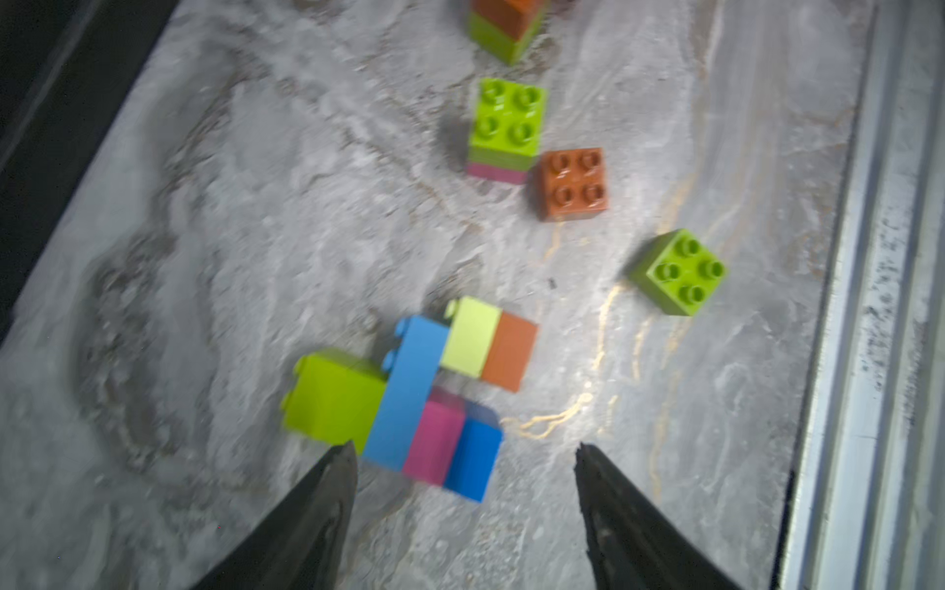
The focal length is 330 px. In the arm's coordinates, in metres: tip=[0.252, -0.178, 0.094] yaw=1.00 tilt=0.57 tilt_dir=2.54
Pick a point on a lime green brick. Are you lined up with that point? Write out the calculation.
Lime green brick: at (680, 273)
Spot straight below the gripper: (463, 408)
Offset right in the image ≈ 0.111 m
Offset up in the image ≈ 0.060 m
Image right, in the arm's axes = (cos(yaw), sin(yaw)) = (cos(1.00), sin(1.00)) = (0.540, 0.841)
Image up, in the arm's axes = (-sin(yaw), cos(yaw)) = (-0.841, 0.540)
Move = offset right × image right + offset up × image up = 0.111 × (0.540, 0.841) + 0.060 × (-0.841, 0.540) = (0.009, 0.126) m
Target = tip + move = (0.252, -0.178) + (0.009, 0.126) = (0.261, -0.052) m
Length of the move = √(0.009² + 0.126²) = 0.126 m
Lined up (within 0.02 m)? 0.126 ≥ 0.02, so no
